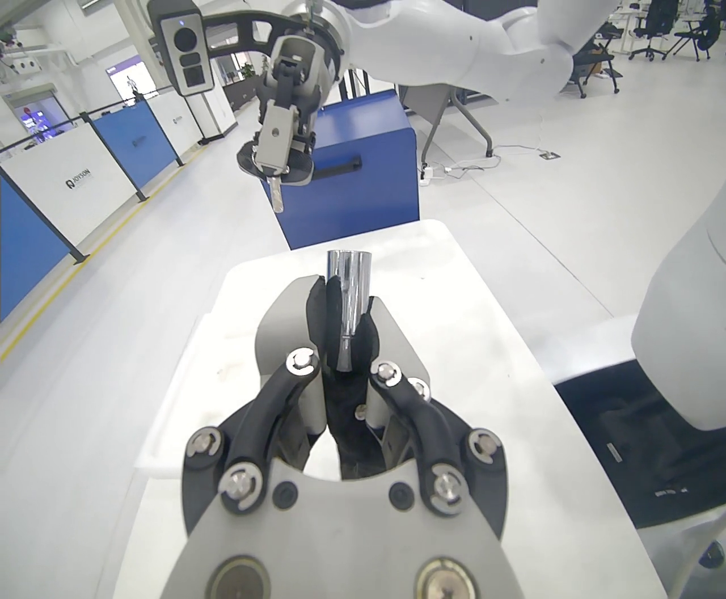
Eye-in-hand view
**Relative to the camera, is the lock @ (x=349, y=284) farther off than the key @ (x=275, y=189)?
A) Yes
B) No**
B) No

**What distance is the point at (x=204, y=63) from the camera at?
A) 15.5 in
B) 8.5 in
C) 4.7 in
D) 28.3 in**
B) 8.5 in

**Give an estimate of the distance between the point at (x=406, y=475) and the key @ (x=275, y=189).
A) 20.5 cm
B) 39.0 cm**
A) 20.5 cm

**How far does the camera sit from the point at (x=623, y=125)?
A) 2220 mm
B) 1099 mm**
A) 2220 mm

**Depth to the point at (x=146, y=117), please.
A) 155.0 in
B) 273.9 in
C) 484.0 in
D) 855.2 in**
A) 155.0 in

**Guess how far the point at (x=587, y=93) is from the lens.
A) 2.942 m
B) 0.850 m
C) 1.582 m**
A) 2.942 m

